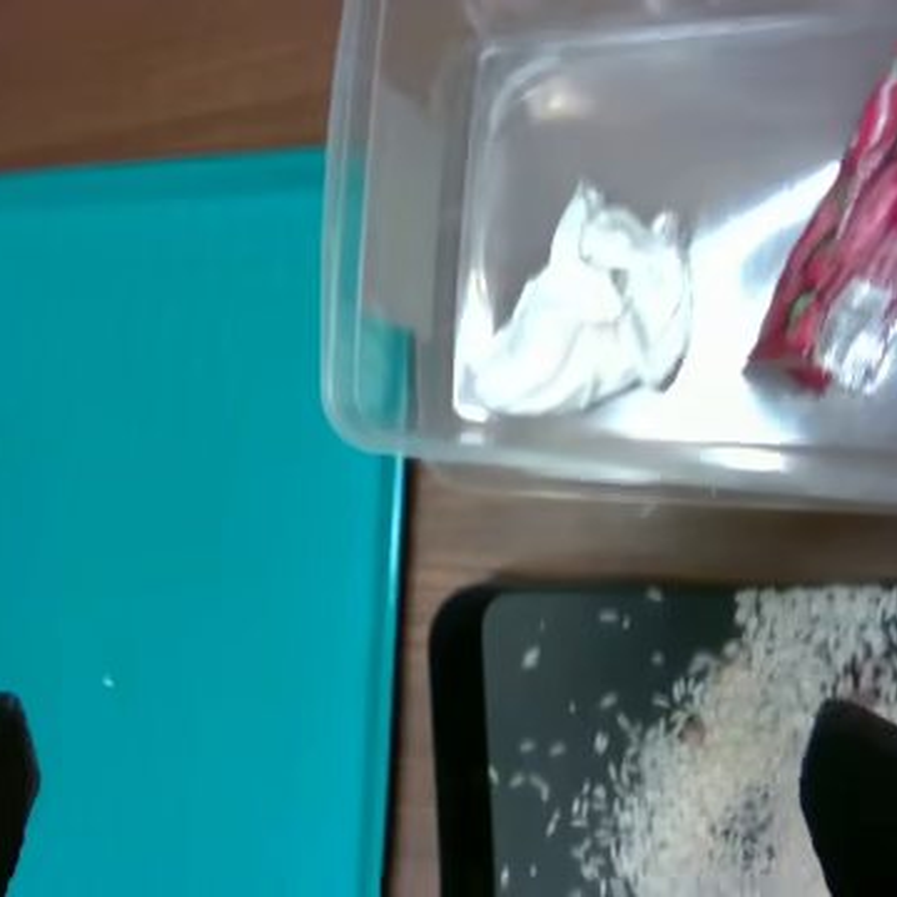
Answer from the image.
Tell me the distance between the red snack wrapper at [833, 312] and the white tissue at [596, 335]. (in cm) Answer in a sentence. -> The distance separating the red snack wrapper at [833, 312] and the white tissue at [596, 335] is roughly 8.4 centimeters.
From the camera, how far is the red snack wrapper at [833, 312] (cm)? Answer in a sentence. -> Seen from the camera, the red snack wrapper at [833, 312] lies at a depth of 28.4 centimeters.
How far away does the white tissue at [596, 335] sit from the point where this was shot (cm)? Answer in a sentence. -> The distance between the lens and the white tissue at [596, 335] is 28.4 centimeters.
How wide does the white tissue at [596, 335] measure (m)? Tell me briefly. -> Edge to edge, the white tissue at [596, 335] spans 0.061 meters.
